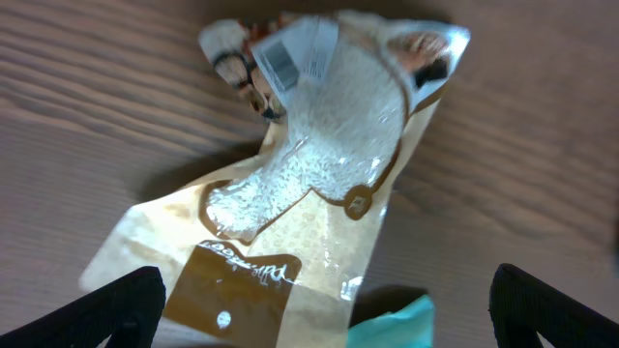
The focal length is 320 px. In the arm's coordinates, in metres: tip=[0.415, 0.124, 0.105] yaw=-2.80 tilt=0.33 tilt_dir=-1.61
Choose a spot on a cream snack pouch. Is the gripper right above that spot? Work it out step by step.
Cream snack pouch: pixel (256, 240)
Where the gripper would land: (290, 207)
Offset right in the image ≈ -0.021 m
Offset up in the image ≈ -0.019 m
Image right, in the arm's axes = (cos(yaw), sin(yaw)) = (cos(-2.80), sin(-2.80)) = (-0.942, -0.335)
Image up, in the arm's axes = (-sin(yaw), cos(yaw)) = (0.335, -0.942)
Move = offset right × image right + offset up × image up = -0.021 × (-0.942, -0.335) + (-0.019) × (0.335, -0.942) = (0.013, 0.025) m
Goal = tip + move = (0.415, 0.124) + (0.013, 0.025) = (0.428, 0.149) m
Distance to move = √(0.013² + 0.025²) = 0.028 m
Lined up (within 0.02 m)? 0.028 ≥ 0.02, so no
